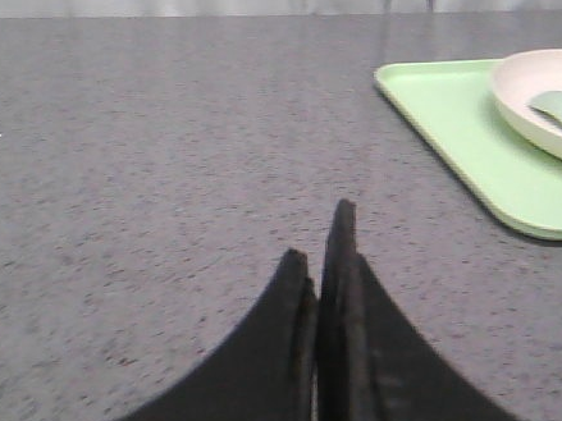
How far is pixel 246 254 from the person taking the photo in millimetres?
351

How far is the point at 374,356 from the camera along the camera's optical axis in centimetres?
8.2

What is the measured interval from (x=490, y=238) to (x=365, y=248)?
0.255 ft

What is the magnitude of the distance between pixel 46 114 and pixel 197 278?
0.233m

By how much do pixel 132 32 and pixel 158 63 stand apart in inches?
3.75

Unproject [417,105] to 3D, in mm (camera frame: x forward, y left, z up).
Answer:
(517, -115, 88)

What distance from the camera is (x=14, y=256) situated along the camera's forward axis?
34.8 cm

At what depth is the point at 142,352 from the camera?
0.292 metres

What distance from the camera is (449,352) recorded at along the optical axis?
0.294m

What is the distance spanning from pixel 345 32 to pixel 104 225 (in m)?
0.417

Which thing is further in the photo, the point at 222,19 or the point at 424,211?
the point at 222,19

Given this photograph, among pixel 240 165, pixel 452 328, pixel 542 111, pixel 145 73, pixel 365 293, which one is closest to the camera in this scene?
pixel 365 293

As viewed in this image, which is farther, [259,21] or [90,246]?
[259,21]

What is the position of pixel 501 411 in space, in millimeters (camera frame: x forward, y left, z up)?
(71, -25, -22)

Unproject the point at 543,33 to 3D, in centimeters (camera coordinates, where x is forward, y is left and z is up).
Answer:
(70.8, -30.9, 20.7)

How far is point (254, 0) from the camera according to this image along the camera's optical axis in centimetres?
72.1

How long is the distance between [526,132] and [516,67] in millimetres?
122

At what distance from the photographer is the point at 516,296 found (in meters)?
0.325

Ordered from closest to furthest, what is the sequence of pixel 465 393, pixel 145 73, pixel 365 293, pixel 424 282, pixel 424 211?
1. pixel 465 393
2. pixel 365 293
3. pixel 424 282
4. pixel 424 211
5. pixel 145 73

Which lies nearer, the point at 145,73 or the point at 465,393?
the point at 465,393

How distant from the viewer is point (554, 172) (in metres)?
0.429

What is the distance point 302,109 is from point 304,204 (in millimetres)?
143

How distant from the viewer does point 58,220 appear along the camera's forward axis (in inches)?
14.75
